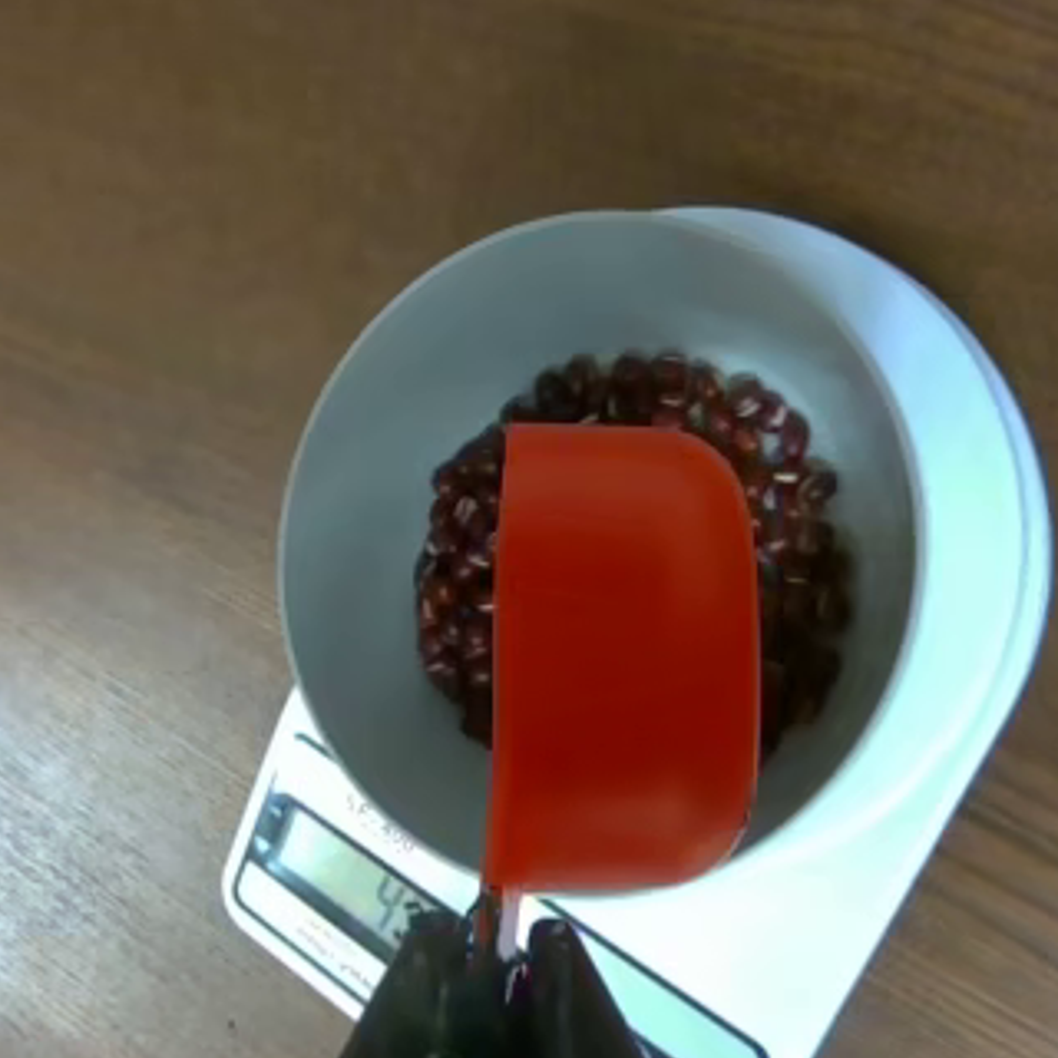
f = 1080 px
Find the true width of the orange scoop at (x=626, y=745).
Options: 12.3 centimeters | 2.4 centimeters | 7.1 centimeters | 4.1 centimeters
2.4 centimeters
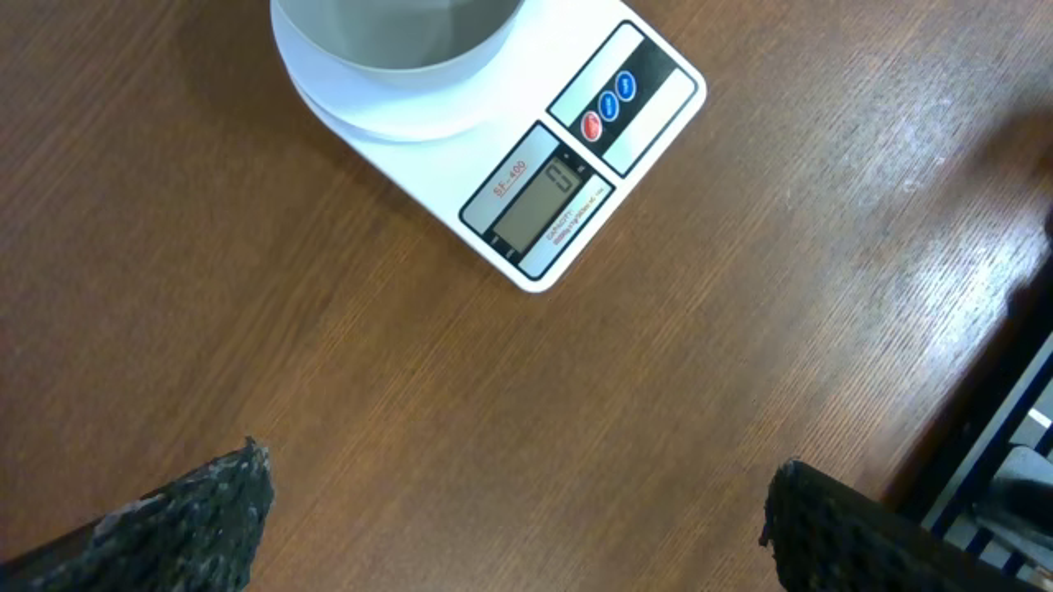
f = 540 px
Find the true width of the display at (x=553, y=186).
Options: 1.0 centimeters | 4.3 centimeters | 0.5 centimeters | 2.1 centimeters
2.1 centimeters
